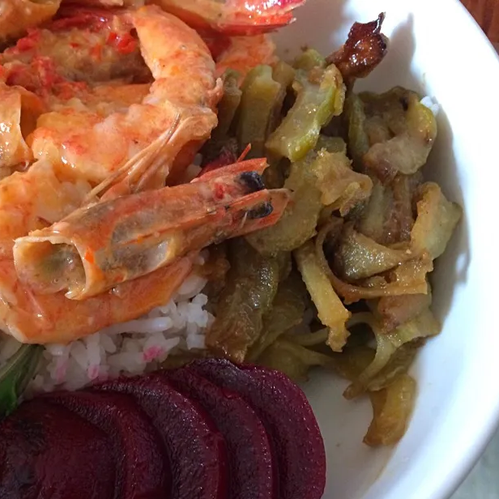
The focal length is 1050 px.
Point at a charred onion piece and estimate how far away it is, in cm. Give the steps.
Position in the image: (361, 49)
Edges: (342, 75), (384, 12)
Apparent span = √((384 − 342)² + (75 − 12)²) = 76 px
Actual span ≈ 1.7 cm
Distance = focal length × actual span / apparent span = 1050 × 1.7 / 76 = 23.5 cm
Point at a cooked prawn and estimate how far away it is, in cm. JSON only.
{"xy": [45, 210], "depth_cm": 21.0}
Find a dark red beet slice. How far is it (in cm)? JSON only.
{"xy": [283, 437], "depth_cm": 20.3}
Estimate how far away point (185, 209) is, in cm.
20.0
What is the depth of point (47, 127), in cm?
22.0
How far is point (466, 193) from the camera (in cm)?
22.3
